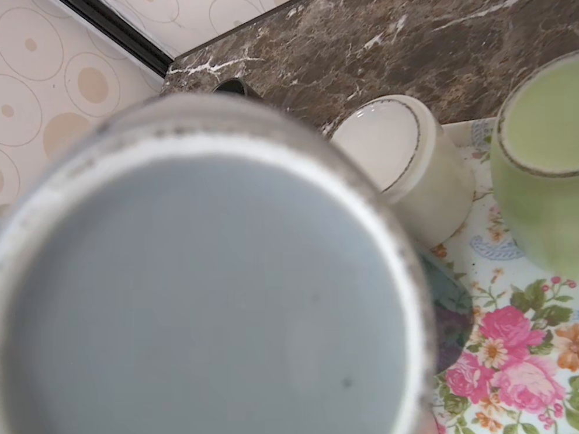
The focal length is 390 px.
Looking at point (461, 51) and point (557, 215), the camera sits closer to point (557, 215).
From the viewpoint of this photo, point (445, 162) is 27 cm away.
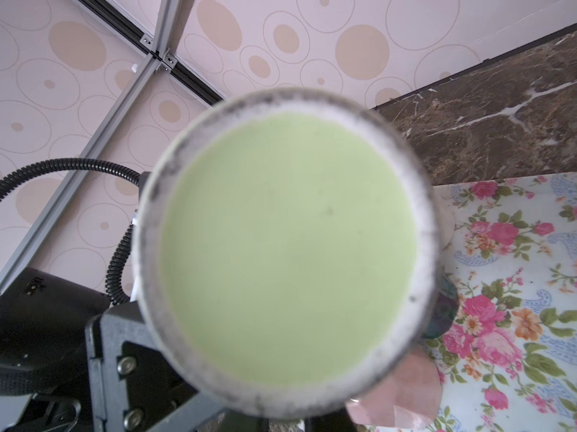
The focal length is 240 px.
Looking at point (503, 107) and point (30, 379), the camera sits closer to point (30, 379).
From the viewpoint of this photo, point (519, 346) is 21 cm away.
